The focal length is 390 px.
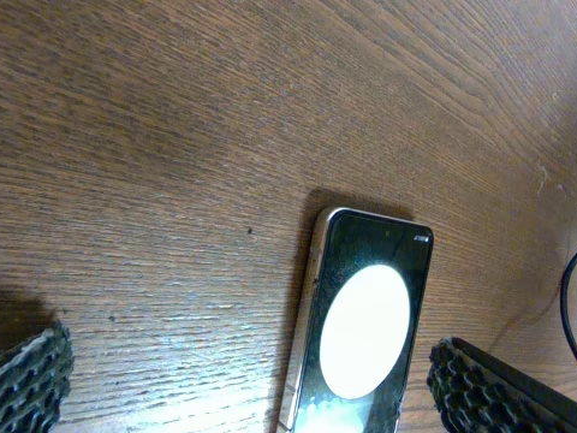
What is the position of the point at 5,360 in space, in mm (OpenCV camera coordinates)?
(-56, 28, 72)

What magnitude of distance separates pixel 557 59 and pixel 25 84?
324mm

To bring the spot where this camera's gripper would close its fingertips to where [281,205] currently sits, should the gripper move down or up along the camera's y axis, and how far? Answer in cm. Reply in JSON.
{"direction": "up", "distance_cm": 3.8}

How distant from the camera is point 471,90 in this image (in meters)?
0.212

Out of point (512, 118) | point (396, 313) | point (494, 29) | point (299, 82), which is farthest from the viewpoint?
point (512, 118)

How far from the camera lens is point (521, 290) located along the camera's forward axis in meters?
0.285

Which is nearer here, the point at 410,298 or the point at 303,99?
the point at 303,99

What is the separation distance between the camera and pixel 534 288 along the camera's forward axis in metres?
0.302

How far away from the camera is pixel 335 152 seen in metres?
0.151

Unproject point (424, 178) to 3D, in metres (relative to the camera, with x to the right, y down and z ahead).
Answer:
(0.065, -0.018, 0.193)

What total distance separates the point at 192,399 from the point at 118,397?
2.5 cm

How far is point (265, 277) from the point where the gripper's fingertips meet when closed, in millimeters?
43

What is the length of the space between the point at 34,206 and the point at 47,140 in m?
0.016

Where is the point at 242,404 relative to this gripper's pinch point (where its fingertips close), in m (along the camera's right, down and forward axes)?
(-0.008, 0.032, 0.040)

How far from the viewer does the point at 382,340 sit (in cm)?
16.9

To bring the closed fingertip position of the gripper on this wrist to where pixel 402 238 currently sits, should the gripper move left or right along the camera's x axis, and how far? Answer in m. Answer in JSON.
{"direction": "right", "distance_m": 0.056}

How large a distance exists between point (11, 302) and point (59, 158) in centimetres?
3.6

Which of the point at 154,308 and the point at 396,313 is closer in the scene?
the point at 154,308

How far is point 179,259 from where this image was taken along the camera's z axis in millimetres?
113

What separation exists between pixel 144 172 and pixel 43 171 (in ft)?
0.081

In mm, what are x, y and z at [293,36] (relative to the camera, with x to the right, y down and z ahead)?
(2, -61, 133)

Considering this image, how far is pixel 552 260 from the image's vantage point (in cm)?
32.0

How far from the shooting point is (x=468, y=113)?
21.2 cm

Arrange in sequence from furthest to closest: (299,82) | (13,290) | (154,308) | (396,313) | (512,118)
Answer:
(512,118), (396,313), (299,82), (154,308), (13,290)

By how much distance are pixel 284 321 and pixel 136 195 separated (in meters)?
0.072

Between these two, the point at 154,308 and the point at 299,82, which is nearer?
the point at 154,308

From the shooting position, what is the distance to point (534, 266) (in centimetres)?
29.7
